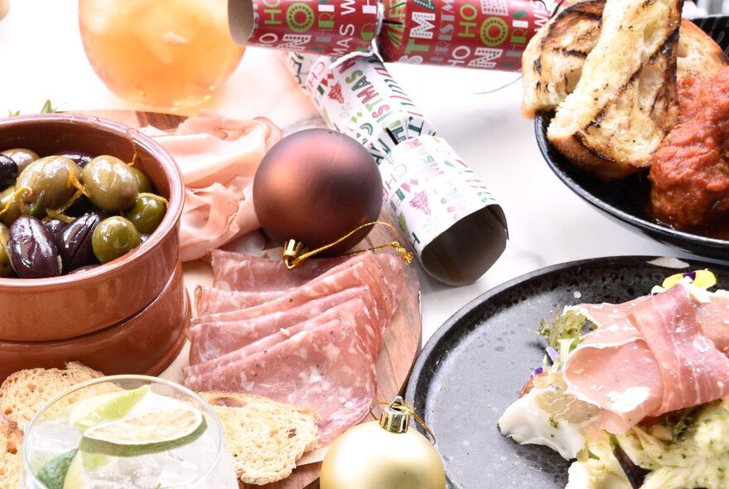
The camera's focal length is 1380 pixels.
Question: Can you estimate how far the bronze bauble ornament at (317,190) is from the gold ornament string at (300,257)? Give it in cm. Answer in JSON.
Answer: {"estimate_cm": 3.5}

Question: The bronze bauble ornament at (317,190) — how wide is it in reality? Give it in cm. Answer in JSON.
Answer: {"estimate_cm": 6.3}

Question: Report the longest visible dimension of the lime slice at (145,433). Give it in cm. Answer in JSON.
Answer: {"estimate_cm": 4.7}

Question: Okay, the lime slice at (145,433) versus the christmas cracker at (401,152): which one's closer to the camera? Answer in JSON.
Answer: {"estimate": "lime slice"}

Question: Tell me how far it is between the lime slice at (145,433) and the christmas cracker at (401,152). Give it in cm. Answer in JSON.
Answer: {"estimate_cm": 26.3}

